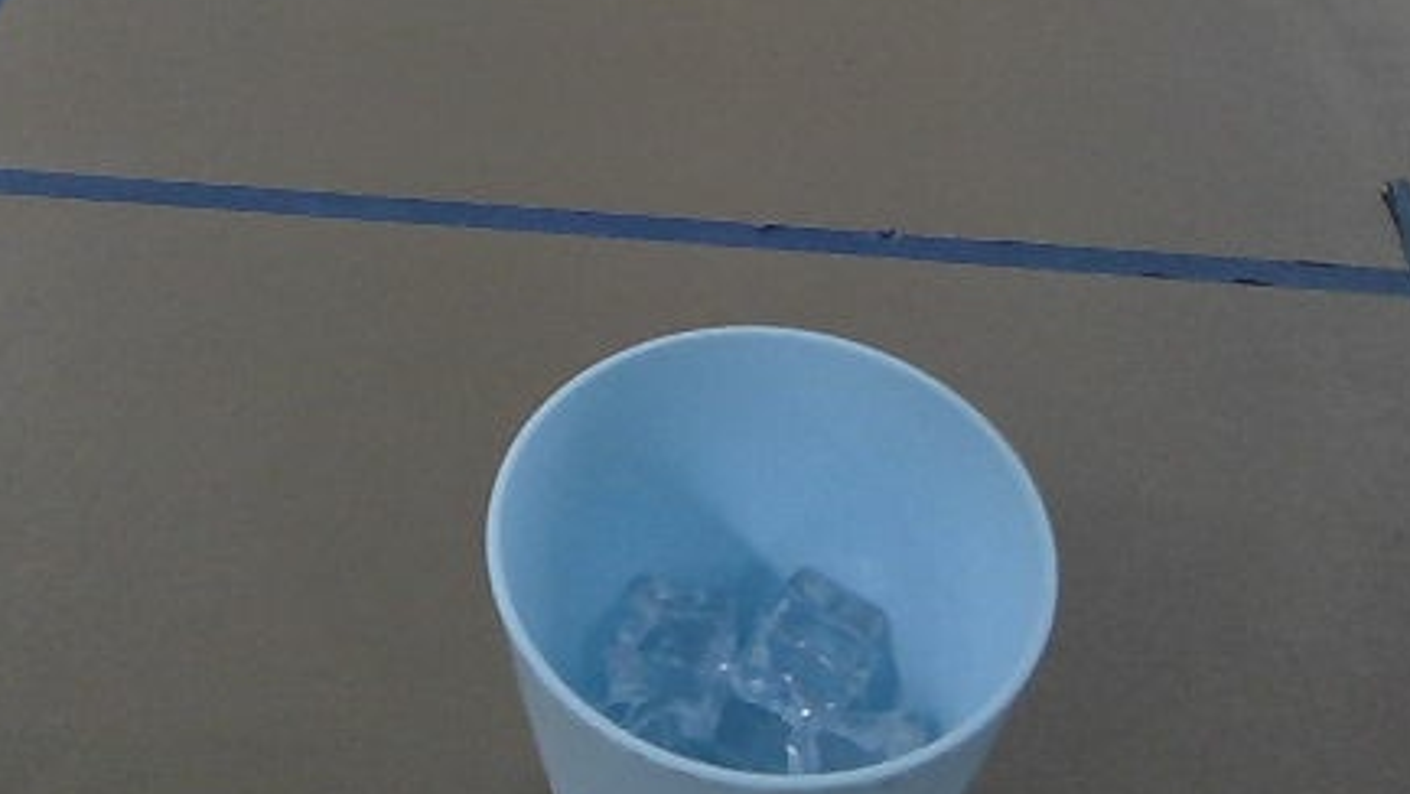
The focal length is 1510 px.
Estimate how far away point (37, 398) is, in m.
0.336
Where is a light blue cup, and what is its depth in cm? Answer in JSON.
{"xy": [718, 453], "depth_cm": 24.4}
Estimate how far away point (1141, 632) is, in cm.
29.5
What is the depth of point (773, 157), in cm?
40.6
